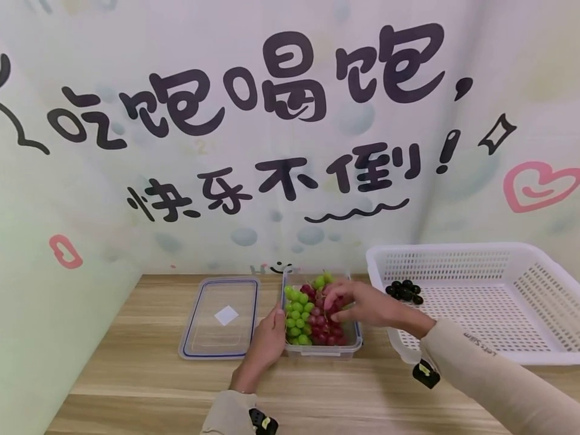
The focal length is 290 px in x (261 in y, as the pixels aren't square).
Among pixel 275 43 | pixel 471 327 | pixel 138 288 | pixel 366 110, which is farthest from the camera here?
pixel 138 288

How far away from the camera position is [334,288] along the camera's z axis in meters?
0.499

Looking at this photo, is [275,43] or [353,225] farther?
[353,225]

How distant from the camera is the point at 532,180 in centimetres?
54.8

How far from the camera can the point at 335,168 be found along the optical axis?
0.512m

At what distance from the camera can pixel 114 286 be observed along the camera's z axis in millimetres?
650

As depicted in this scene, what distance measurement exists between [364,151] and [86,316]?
27.18 inches

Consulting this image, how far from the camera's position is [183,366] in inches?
20.92

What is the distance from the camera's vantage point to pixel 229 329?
59.6 centimetres

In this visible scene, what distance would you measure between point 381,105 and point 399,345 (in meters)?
0.406

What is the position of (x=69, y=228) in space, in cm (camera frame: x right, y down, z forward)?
(-42.9, 2.5, 54.3)

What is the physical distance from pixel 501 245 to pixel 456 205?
0.149 m

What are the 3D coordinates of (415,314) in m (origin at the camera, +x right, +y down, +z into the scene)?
(0.174, 0.148, 0.408)

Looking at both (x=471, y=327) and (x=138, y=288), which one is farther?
(x=138, y=288)

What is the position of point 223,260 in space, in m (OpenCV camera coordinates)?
(-0.162, 0.117, 0.696)

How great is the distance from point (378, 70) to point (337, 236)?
352mm

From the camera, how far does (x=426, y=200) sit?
1.840 feet

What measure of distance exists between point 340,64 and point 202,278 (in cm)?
59.7

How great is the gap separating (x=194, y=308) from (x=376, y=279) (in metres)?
0.399

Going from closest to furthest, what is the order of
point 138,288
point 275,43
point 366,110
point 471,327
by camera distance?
point 275,43, point 366,110, point 471,327, point 138,288

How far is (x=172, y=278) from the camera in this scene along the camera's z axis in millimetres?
747

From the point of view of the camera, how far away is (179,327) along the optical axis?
600 millimetres

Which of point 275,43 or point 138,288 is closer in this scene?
point 275,43
